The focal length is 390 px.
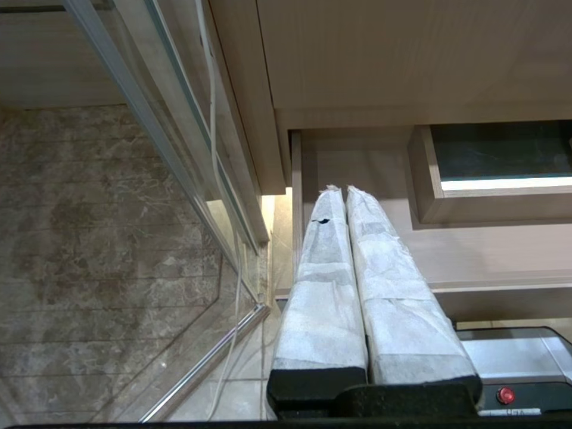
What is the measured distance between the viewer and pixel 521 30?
0.495 m

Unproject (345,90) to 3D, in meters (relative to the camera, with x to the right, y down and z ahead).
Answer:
(0.093, -0.193, 0.596)

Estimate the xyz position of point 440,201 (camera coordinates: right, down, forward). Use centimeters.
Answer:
(27.9, -2.4, 68.0)

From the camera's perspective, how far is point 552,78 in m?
0.571

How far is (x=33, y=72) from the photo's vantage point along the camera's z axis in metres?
1.097

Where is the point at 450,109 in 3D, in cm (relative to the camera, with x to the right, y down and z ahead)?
(27.7, -17.7, 63.1)

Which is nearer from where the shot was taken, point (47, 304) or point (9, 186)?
point (47, 304)

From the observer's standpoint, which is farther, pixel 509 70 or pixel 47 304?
pixel 47 304

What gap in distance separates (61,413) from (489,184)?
105.3 centimetres

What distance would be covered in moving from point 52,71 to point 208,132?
85.2 centimetres

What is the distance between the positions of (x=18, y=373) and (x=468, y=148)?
1142 mm

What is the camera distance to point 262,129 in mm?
679

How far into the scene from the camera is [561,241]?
0.731 meters

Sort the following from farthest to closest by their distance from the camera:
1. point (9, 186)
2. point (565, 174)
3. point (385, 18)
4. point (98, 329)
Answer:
point (9, 186) > point (98, 329) > point (565, 174) > point (385, 18)

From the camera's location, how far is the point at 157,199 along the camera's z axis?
3.485 ft

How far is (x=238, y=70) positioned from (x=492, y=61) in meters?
0.370

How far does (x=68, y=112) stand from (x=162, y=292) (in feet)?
2.180

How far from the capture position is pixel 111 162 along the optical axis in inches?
44.08

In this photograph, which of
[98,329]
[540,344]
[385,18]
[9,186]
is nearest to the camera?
[385,18]

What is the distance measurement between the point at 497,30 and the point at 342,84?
221 mm

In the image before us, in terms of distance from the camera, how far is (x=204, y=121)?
0.500 m

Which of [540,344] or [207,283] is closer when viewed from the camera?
[540,344]

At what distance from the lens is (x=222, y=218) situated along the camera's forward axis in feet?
1.931
